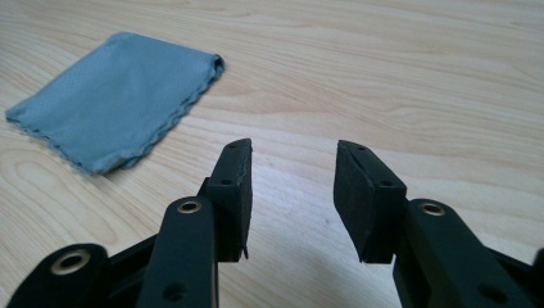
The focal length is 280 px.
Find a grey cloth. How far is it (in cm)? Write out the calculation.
Pixel: (103, 112)
Edges: (54, 149), (193, 50)
Size in the image = √((193 - 54)² + (149 - 50)²) = 171 px
Real size ≈ 12.5 cm
Depth = focal length × real size / size in the image = 280 × 12.5 / 171 = 20.5 cm
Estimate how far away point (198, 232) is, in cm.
6.1
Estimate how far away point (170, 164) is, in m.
0.171
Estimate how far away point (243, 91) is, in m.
0.206
